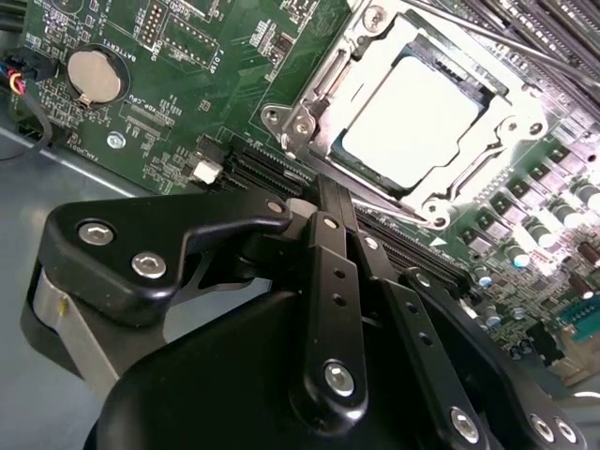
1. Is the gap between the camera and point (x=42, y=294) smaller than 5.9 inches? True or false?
True
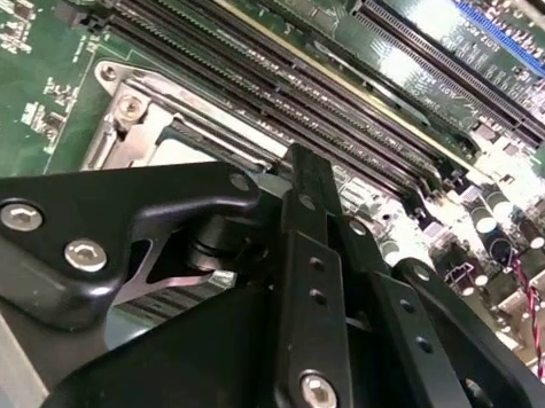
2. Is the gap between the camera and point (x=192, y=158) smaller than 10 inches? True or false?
True
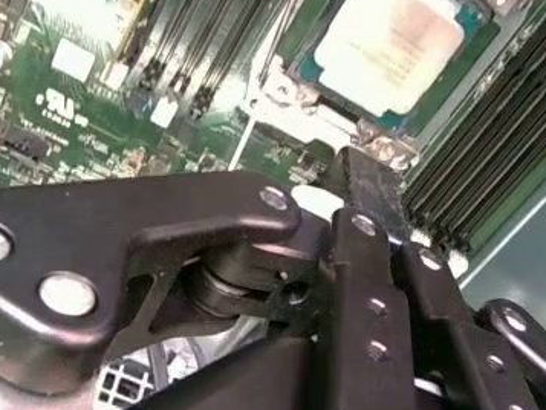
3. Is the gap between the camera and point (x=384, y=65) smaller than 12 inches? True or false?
True
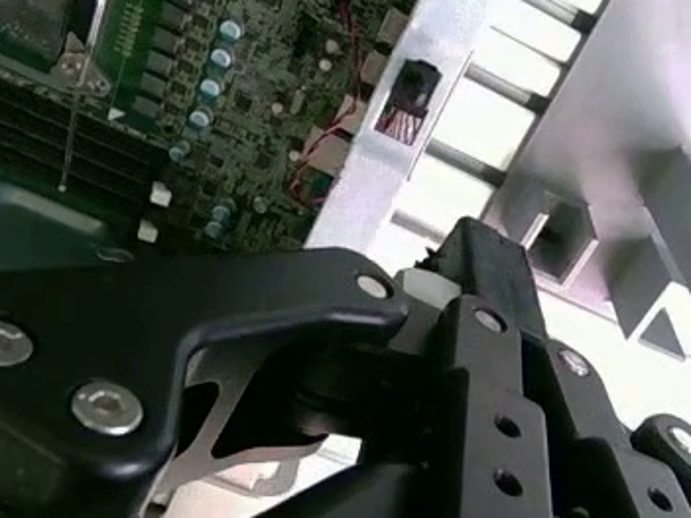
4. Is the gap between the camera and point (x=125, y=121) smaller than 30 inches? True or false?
True
